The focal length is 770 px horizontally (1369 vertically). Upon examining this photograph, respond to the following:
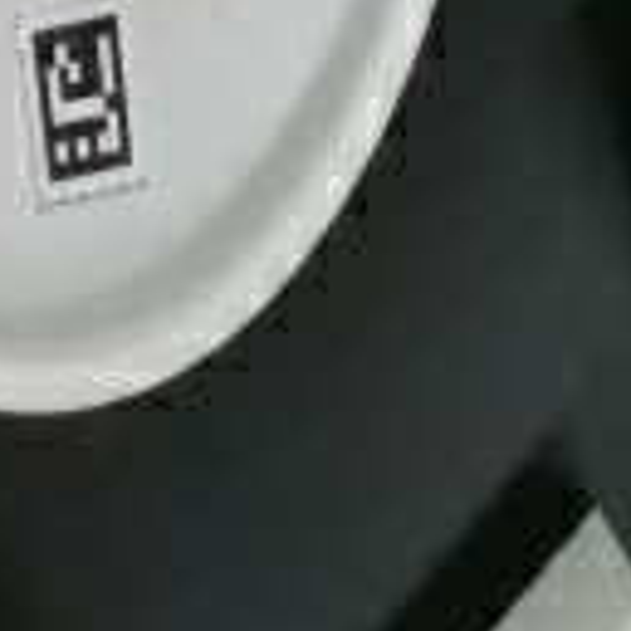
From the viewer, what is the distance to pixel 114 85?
7.03 inches

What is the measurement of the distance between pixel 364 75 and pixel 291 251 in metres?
0.030

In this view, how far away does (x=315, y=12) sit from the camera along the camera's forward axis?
0.181 meters

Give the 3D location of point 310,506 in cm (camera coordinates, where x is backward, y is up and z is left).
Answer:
(-20.4, -2.8, 0.1)

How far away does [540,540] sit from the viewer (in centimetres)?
21.3

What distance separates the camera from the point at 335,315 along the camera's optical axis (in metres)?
0.197

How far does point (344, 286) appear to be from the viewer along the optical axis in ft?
0.643

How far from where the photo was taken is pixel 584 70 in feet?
0.637

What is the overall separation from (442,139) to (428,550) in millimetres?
62

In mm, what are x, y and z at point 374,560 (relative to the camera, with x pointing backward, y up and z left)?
(-209, -37, -16)

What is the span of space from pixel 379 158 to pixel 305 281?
0.025 m

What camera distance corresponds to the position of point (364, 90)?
0.178 meters

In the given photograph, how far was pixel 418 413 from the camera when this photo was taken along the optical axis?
0.203 meters

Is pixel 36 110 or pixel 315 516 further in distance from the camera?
pixel 315 516

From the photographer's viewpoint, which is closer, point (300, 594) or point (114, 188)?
point (114, 188)

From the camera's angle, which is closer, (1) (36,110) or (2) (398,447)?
(1) (36,110)

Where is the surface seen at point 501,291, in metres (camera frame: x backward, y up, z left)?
(-0.201, 0.003, -0.047)

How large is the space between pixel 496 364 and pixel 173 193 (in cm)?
8.6

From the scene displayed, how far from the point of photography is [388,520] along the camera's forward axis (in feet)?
0.681

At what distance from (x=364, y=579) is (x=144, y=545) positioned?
0.194ft

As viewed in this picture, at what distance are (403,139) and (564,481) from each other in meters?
0.069
